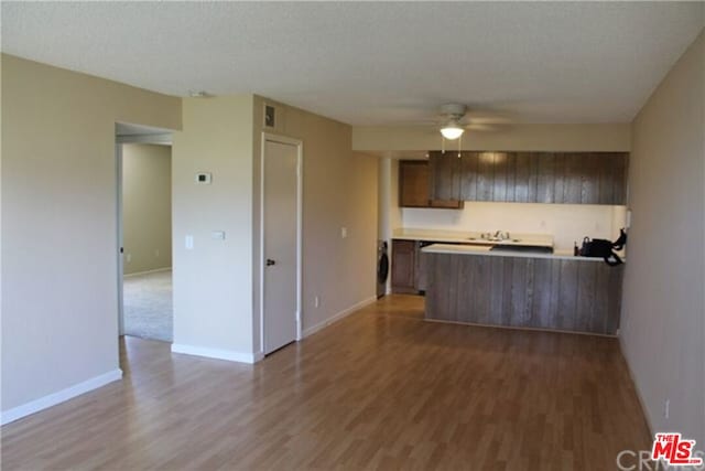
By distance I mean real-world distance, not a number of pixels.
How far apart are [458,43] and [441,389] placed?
263 centimetres

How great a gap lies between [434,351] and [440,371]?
65 cm

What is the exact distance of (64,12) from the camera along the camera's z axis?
2.71 meters

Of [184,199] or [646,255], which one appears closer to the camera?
[646,255]

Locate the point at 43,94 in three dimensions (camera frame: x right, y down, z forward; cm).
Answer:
(-213, -97, 378)

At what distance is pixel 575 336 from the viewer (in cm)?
616

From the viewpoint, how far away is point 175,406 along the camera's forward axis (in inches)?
156

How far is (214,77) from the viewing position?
13.5 ft

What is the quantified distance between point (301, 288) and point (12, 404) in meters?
2.82

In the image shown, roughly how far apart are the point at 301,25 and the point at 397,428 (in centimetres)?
254

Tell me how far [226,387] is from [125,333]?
2217mm

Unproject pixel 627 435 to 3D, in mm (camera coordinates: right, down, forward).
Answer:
(1771, 1284, 3531)

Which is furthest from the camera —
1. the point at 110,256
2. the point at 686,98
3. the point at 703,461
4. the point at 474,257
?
the point at 474,257

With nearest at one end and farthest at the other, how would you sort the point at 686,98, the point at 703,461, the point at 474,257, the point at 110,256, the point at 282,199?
the point at 703,461 → the point at 686,98 → the point at 110,256 → the point at 282,199 → the point at 474,257

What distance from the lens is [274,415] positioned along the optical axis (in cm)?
382

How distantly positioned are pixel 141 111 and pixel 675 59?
3950 mm

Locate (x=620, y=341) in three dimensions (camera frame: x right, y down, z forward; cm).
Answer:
(285, 112, 582)

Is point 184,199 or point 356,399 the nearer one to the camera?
point 356,399

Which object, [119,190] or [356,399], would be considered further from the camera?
[119,190]

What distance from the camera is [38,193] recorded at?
376 cm

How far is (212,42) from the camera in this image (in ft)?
10.4

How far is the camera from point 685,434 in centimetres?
273

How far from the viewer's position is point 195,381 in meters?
4.50
